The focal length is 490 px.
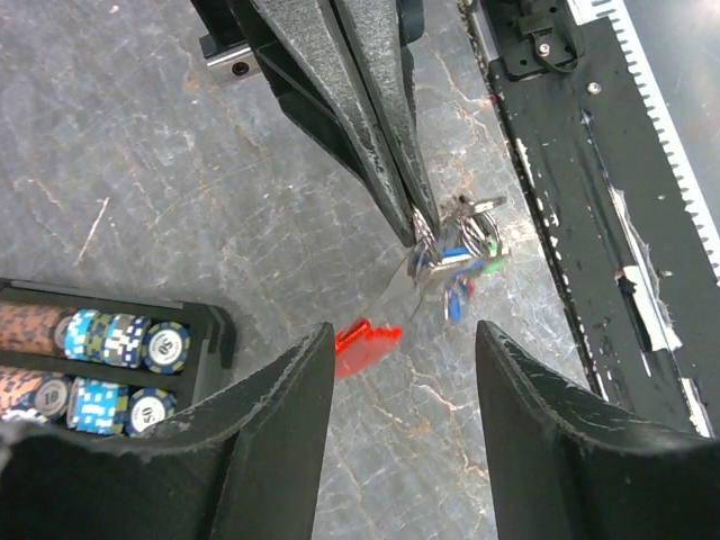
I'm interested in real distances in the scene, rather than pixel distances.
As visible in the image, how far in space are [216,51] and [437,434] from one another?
0.318 meters

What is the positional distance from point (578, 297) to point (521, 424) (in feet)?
1.077

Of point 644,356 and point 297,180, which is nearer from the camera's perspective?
point 644,356

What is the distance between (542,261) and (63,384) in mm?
399

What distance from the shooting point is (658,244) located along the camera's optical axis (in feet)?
1.209

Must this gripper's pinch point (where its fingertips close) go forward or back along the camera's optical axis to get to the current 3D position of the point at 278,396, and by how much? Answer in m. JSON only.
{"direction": "back", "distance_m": 0.057}

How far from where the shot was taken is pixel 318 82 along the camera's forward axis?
129 millimetres

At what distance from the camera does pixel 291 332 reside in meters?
0.425

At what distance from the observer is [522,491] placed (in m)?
0.084

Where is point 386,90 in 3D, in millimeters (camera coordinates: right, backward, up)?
(7, -129, 48)

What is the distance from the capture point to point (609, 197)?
1.263 ft

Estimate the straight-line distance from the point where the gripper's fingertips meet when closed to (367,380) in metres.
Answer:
0.266

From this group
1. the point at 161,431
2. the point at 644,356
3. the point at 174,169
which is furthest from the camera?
the point at 174,169

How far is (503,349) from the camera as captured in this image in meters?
0.113

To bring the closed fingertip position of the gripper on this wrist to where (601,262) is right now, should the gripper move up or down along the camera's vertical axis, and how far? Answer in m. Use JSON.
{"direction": "up", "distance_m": 0.025}

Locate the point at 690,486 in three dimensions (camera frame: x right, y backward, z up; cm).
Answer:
(2.8, -3.8, -1.9)

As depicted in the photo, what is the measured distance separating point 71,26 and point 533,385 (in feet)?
2.002

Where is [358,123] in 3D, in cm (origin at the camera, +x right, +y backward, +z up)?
(0.0, -13.2, 3.9)

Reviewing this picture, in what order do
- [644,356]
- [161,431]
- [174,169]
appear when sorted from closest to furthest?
[161,431] < [644,356] < [174,169]

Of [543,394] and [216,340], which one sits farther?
[216,340]

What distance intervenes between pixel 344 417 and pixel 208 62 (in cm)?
30.5

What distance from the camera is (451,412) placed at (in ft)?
1.267

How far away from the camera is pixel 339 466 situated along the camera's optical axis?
0.399 metres

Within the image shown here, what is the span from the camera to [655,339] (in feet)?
1.180

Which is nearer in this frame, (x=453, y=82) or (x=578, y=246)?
(x=578, y=246)

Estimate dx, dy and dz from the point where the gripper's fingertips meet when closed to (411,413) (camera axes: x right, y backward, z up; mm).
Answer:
(29, -244, -97)

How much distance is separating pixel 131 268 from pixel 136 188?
0.250 ft
